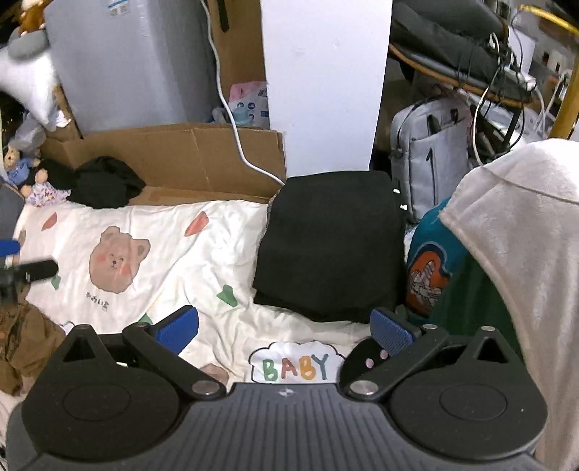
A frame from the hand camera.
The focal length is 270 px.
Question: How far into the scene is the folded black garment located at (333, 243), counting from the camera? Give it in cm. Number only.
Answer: 49.9

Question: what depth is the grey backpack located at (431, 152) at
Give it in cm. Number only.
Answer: 54.1

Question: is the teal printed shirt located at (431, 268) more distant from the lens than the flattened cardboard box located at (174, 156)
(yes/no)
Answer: no

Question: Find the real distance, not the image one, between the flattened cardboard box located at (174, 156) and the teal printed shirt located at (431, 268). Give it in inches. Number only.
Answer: 26.4

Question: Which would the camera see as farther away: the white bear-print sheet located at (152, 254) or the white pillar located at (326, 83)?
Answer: white bear-print sheet

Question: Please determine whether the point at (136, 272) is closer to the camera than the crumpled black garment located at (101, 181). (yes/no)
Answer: yes

